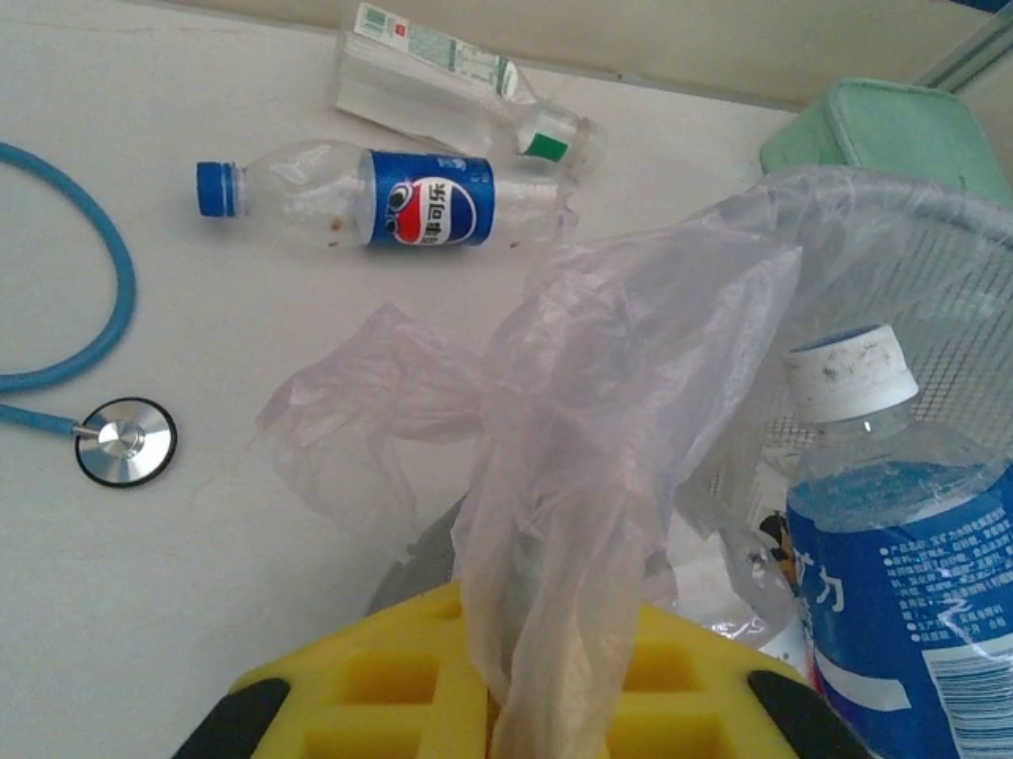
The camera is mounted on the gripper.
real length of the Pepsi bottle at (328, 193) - 232 mm
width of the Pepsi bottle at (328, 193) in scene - 54 mm
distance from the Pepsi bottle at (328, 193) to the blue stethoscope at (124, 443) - 171 mm
